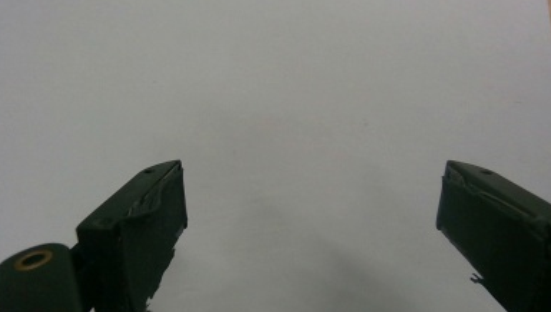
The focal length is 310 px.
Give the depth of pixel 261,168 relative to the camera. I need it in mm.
About 147 millimeters

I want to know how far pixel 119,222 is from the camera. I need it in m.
About 0.063 meters

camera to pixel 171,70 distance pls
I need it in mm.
About 175 millimeters

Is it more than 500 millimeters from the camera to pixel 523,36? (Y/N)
N

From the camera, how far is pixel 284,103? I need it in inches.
About 6.7 inches

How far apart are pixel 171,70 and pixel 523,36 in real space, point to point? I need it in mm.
About 275 millimeters

